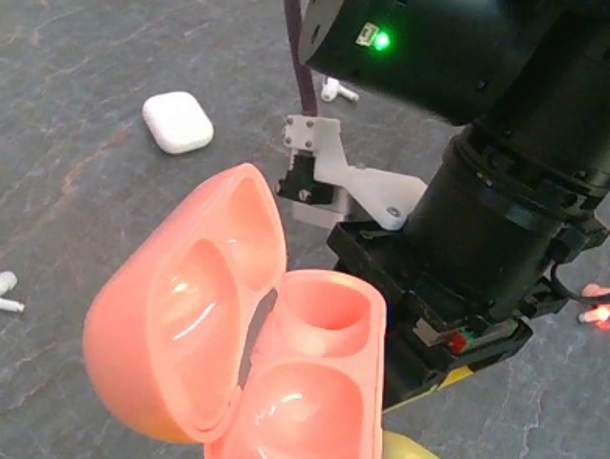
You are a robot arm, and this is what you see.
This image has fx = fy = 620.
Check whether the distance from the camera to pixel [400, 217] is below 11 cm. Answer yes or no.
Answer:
No
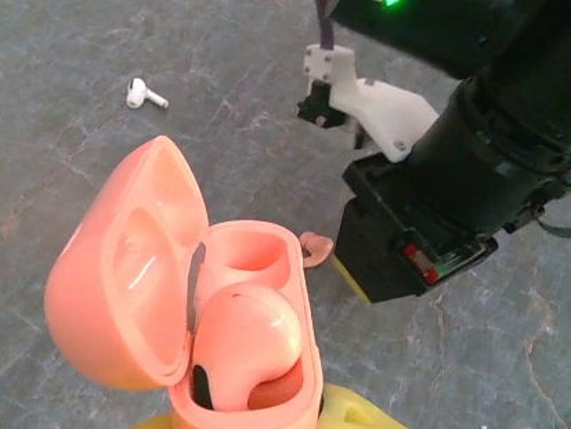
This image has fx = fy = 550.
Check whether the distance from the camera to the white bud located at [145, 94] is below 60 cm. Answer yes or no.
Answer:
Yes
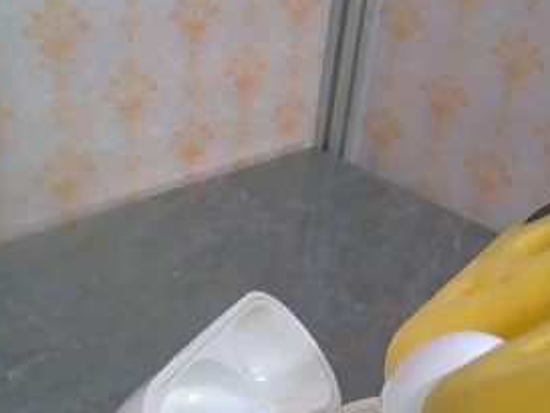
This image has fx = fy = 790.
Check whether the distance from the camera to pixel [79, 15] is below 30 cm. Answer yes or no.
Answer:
No
